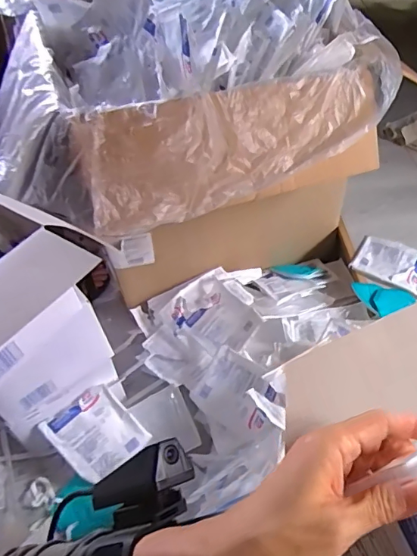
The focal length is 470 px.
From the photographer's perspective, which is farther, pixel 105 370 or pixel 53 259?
pixel 105 370

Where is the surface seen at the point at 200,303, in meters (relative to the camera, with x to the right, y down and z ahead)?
(-0.009, 0.051, 1.031)

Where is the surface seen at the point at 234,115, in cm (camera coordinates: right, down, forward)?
(4.6, -26.5, 74.8)

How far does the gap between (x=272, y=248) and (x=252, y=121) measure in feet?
1.217

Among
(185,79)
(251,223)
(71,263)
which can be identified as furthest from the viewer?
(251,223)

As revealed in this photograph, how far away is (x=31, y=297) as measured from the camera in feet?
1.846

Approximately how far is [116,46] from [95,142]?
225 millimetres

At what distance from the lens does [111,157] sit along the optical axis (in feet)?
2.422

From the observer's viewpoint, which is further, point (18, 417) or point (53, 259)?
point (18, 417)

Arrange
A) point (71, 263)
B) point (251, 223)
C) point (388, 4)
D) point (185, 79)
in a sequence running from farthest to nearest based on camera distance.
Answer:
point (388, 4)
point (251, 223)
point (185, 79)
point (71, 263)

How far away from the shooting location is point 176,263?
1068mm

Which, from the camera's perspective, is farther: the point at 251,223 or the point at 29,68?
the point at 251,223

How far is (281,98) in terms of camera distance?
2.527ft

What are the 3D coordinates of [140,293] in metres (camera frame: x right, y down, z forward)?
(-0.137, 0.029, 1.072)

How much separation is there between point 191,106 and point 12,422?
1.972 feet

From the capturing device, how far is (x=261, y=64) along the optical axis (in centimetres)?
81.7

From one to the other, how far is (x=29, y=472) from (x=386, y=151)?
1.144 meters

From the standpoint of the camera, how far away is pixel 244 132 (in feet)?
2.550

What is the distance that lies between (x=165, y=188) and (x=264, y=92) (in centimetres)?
23.4

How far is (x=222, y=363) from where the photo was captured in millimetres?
923

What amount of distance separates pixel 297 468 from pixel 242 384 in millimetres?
637

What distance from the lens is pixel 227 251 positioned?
3.533 feet

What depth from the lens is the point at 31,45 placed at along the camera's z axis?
0.934 metres
